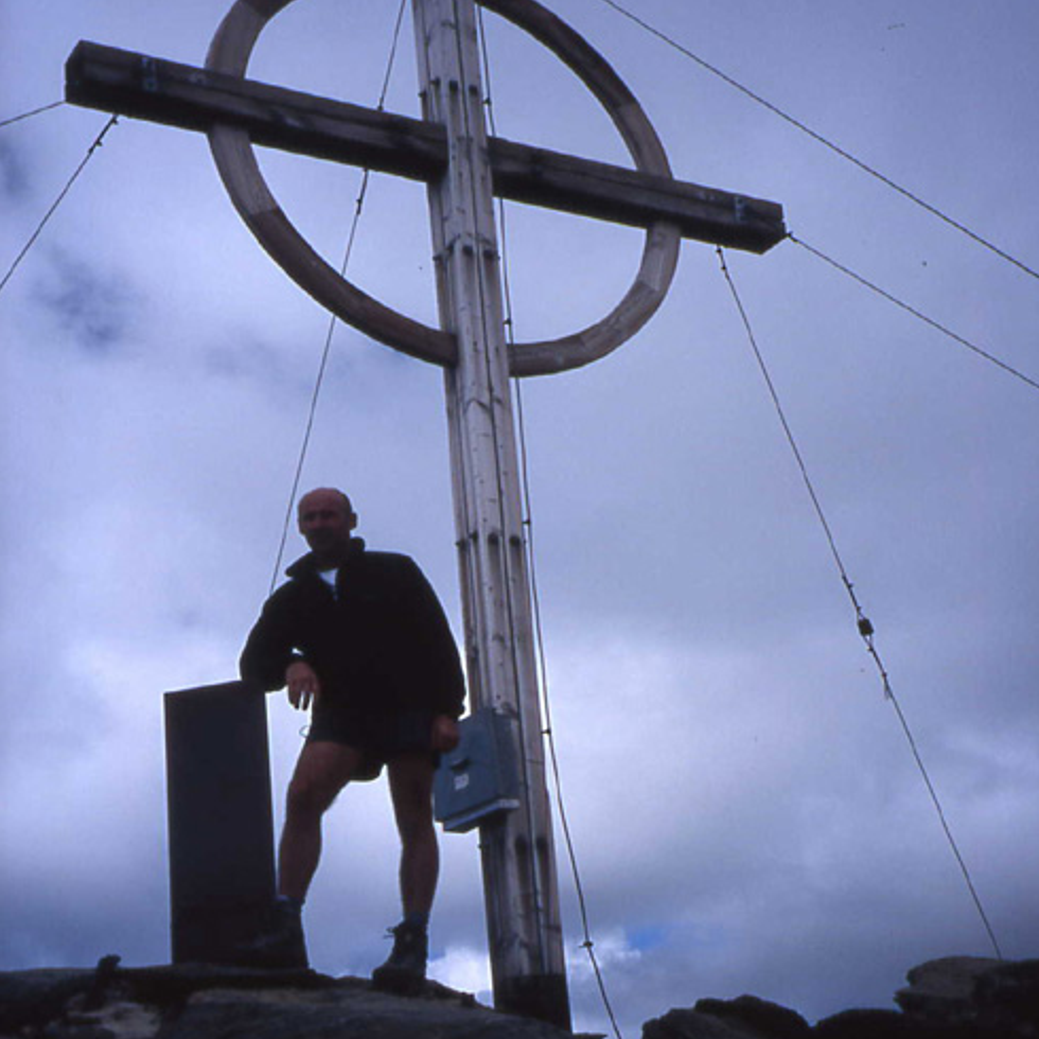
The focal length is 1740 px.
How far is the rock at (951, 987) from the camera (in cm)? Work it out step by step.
Edges: (904, 981), (1002, 975)
True size ~ 32.7 cm
Apparent size = sqrt((1002 - 904)**2 + (981 - 975)**2) = 98 px
Depth = focal length * true size / apparent size = 1740 * 32.7 / 98 = 580.6 cm
